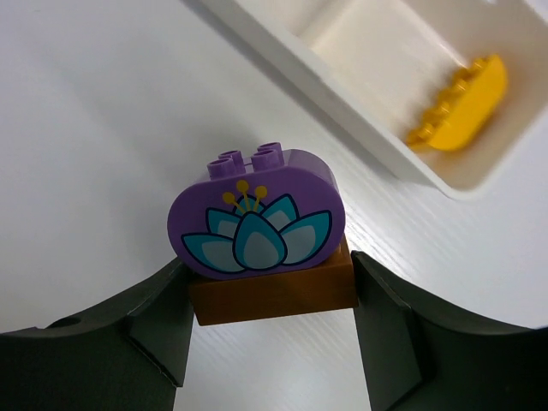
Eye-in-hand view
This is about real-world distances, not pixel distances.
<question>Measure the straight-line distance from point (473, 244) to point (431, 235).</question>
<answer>About 1.2 in.</answer>
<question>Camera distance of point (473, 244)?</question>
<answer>About 9.0 in.</answer>
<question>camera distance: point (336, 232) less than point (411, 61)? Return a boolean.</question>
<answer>True</answer>
